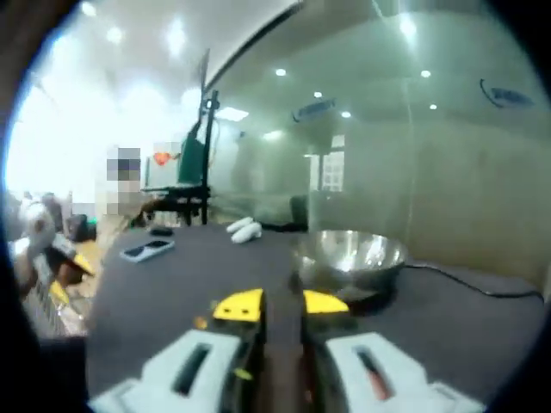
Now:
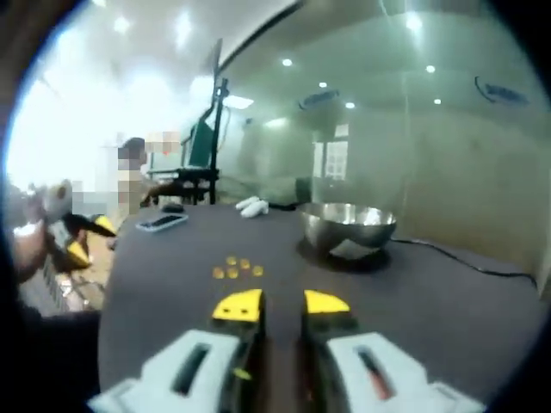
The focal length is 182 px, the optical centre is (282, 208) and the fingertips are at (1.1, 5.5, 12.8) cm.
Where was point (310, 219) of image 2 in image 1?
[304, 261]
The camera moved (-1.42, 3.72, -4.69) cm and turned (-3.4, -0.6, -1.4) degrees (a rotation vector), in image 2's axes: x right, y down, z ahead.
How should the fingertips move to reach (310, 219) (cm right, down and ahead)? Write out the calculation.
Same point in image 1: (304, 261)
Lens distortion: small
Without the rotation = (304, 261) rotated by (3.4, 0.6, 1.4) degrees = (304, 250)
Disparity in y = 250 - 219 = 31 px
Pixels from centre = 250 - 208 = 42 px
Depth = (focal length * move down - pixels from centre * move ahead) / disparity = (182 * 3.72 - 42 * (-4.69)) / 31 = (677.04 - (-196.98)) / 31 = 874.02 / 31 = 28.2 cm
Right of the camera = (x - centre x) * depth / focal length = (310 - 282) * 28.2 / 182 = 4.3 cm
Down from the camera = (y - centre y) * depth / focal length = (219 - 208) * 28.2 / 182 = 1.7 cm
Offset = (right, down, depth) - fingertips = (4.3, 1.7, 28.2) - (1.1, 5.5, 12.8) = (3.2, -3.8, 15.4) cm
If I closed now, would that point be between the fingertips? no
